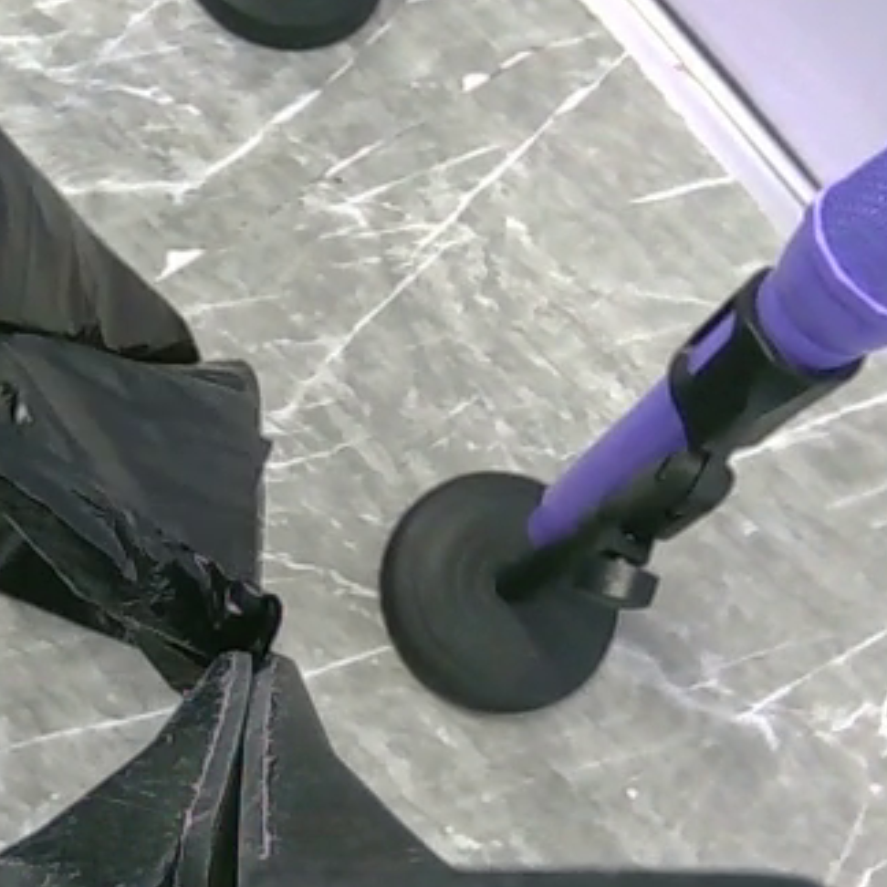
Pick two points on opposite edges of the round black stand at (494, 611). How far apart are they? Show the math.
Actual span ≈ 11.0 cm
Opposite edges: (426, 497), (549, 701)
Span in the image = √((549 − 426)² + (701 − 497)²) = 238 px
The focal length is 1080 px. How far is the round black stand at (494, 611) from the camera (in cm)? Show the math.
Distance = focal length × actual span / span in the image = 1080 × 11.0 / 238 = 49.9 cm
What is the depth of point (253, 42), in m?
0.567
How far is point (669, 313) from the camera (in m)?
0.568
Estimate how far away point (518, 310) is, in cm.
55.4
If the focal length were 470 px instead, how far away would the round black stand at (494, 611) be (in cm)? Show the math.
Distance = focal length × actual span / span in the image = 470 × 11.0 / 238 = 21.7 cm
